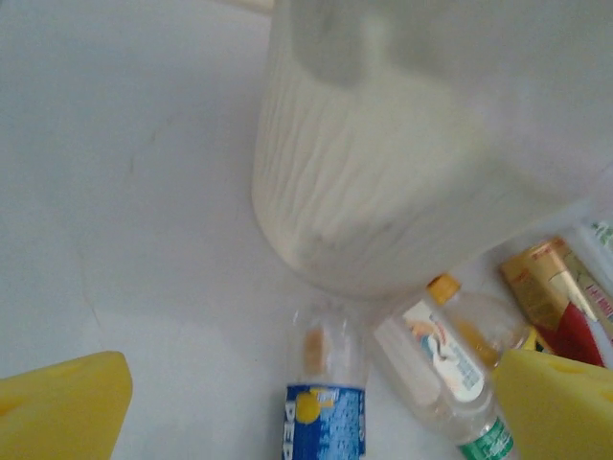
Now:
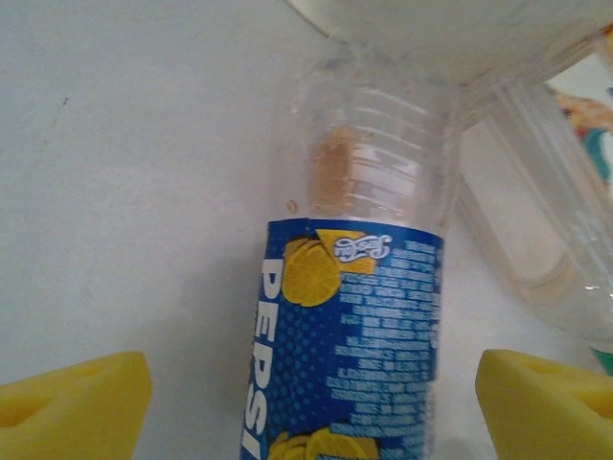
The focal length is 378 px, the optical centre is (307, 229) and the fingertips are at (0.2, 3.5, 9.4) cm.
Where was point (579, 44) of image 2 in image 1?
[415, 296]
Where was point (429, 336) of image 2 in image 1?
[358, 435]
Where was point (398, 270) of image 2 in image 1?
[342, 405]
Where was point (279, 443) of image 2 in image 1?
out of view
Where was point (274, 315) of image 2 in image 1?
[292, 429]
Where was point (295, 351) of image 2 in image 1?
[302, 444]
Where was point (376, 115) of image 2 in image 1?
[333, 331]
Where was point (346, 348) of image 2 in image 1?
[323, 440]
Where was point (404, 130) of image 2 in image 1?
[345, 339]
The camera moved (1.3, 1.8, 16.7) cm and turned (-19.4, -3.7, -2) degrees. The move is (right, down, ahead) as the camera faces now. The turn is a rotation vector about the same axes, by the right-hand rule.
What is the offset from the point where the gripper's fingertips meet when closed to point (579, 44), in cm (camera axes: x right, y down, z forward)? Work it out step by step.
In image 1: (415, 296)
Lens distortion: small
With the camera's turn undone = (415, 296) rotated by (19.4, 3.7, 2) degrees = (441, 171)
Parallax in x = 441 − 579 = -138 px
Pixels from centre = 441 − 307 = 134 px
Depth = (focal length × move right − pixels from centre × move ahead) / parallax = (378 × 1.3 − 134 × 16.7) / (-138) = (491.4 − 2237.8) / (-138) = -1746.4 / (-138) = 12.7 cm
Right of the camera ≈ 9.3 cm
Down from the camera ≈ -6.3 cm
Offset = (right, down, depth) − fingertips = (9.3, -6.3, 12.7) − (0.2, 3.5, 9.4) = (9.1, -9.8, 3.3) cm
Between the fingers? no
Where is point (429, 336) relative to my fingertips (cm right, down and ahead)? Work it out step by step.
In image 1: (358, 435)
Lens distortion: small
With the camera's turn undone = (358, 435) rotated by (19.4, 3.7, 2) degrees = (372, 293)
Parallax in x = 372 − 429 = -57 px
Pixels from centre = 372 − 307 = 65 px
Depth = (focal length × move right − pixels from centre × move ahead) / parallax = (378 × 1.3 − 65 × 16.7) / (-57) = (491.4 − 1085.5) / (-57) = -594.1 / (-57) = 10.4 cm
Right of the camera = (x − centre x) × depth / focal length = (429 − 307) × 10.4 / 378 = 3.4 cm
Down from the camera = (y − centre y) × depth / focal length = (336 − 229) × 10.4 / 378 = 2.9 cm
Offset = (right, down, depth) − fingertips = (3.4, 2.9, 10.4) − (0.2, 3.5, 9.4) = (3.2, -0.6, 1.0) cm
Between the fingers? maybe
